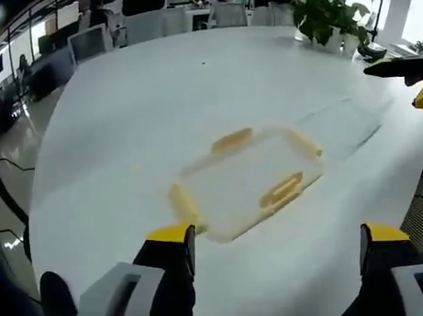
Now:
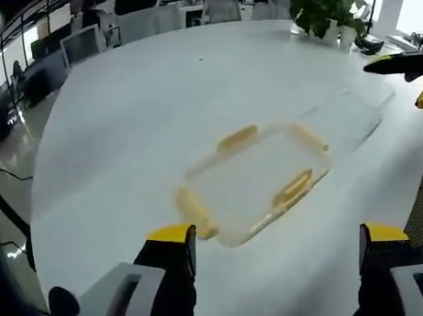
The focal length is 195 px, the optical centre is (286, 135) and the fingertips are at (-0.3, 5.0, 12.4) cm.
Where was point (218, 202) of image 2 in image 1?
[209, 200]
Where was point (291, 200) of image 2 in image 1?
[280, 201]
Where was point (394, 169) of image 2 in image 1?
[392, 177]
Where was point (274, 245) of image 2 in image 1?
[262, 244]
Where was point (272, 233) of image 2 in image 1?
[260, 232]
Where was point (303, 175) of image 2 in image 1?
[292, 178]
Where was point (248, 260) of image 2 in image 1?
[235, 257]
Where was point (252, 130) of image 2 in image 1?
[247, 133]
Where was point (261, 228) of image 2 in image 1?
[250, 227]
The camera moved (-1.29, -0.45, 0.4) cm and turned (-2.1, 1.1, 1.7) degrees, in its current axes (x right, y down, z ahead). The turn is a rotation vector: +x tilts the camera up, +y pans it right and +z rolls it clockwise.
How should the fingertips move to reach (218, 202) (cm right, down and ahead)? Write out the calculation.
Same point in image 1: (209, 200)
Lens distortion: too large to triangulate
Depth by eye ≈ 19.3 cm
Right of the camera ≈ -7.3 cm
Down from the camera ≈ 7.3 cm
From the fingertips = (right, down, depth) - fingertips = (-7.3, 7.3, 19.3) - (-0.3, 5.0, 12.4) = (-7.0, 2.3, 6.9) cm
Is that point where the fingertips would close? no
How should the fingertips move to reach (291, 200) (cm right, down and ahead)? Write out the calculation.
Same point in image 1: (280, 201)
Lens distortion: small
Without the rotation = (280, 201) rotated by (2.1, -1.1, -1.7) degrees = (278, 193)
Parallax in x = 278 - 291 = -13 px
Pixels from centre = 278 - 286 = -8 px
Depth = (focal length * move right - pixels from centre * move ahead) / parallax = (195 * (-1.29) - (-8) * 0.4) / (-13) = (-251.55 - (-3.2)) / (-13) = -248.35 / (-13) = 19.1 cm
Right of the camera ≈ 0.5 cm
Down from the camera ≈ 6.6 cm
From the fingertips = (right, down, depth) - fingertips = (0.5, 6.6, 19.1) - (-0.3, 5.0, 12.4) = (0.8, 1.6, 6.7) cm
Is that point where the fingertips would close? no
